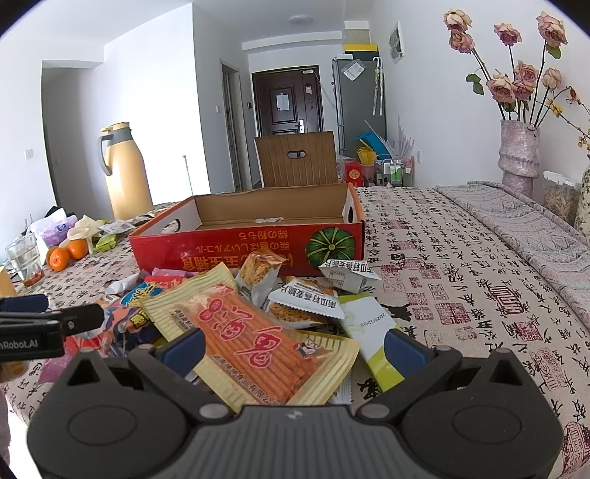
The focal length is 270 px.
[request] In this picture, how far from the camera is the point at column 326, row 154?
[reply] 4.2 feet
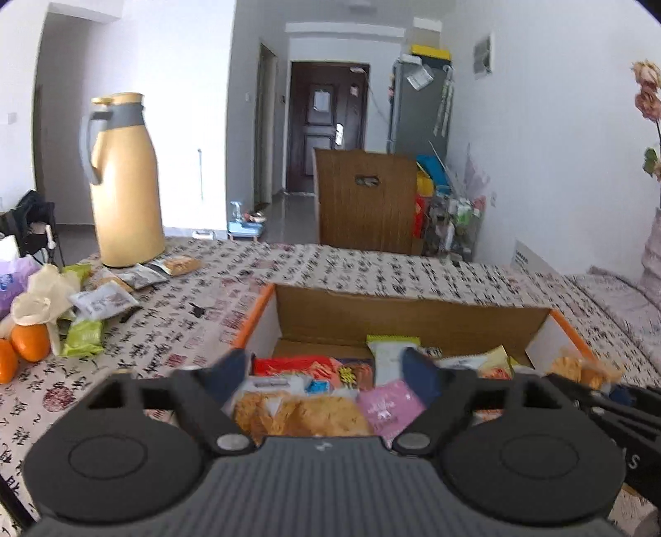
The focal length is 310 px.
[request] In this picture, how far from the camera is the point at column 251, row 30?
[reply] 7.5 feet
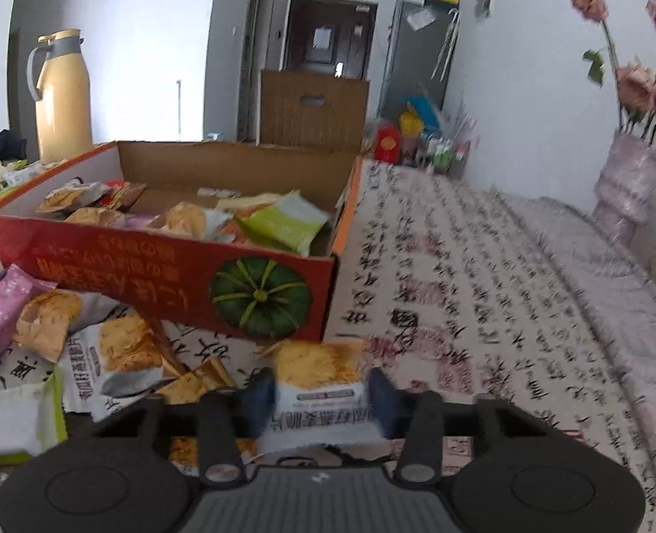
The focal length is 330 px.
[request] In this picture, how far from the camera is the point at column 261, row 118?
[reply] 3.5 feet
